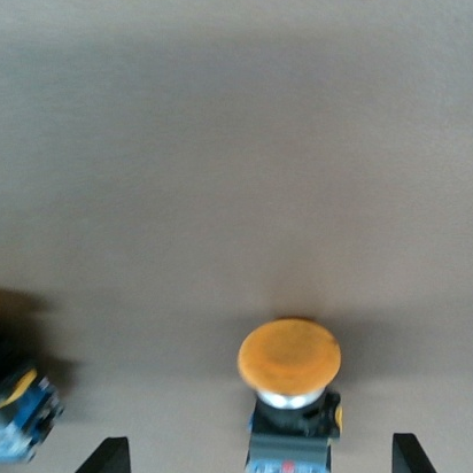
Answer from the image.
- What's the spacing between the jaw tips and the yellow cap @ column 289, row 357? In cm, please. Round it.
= 3
